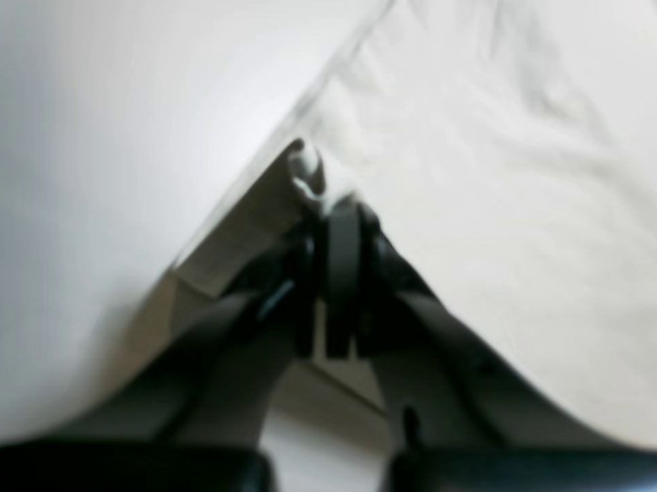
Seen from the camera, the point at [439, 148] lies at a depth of 244 mm.
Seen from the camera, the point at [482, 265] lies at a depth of 263 mm.
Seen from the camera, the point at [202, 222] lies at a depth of 183 mm.
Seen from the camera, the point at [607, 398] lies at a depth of 305 mm.
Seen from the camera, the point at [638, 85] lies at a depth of 380 mm.
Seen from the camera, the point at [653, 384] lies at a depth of 333 mm.
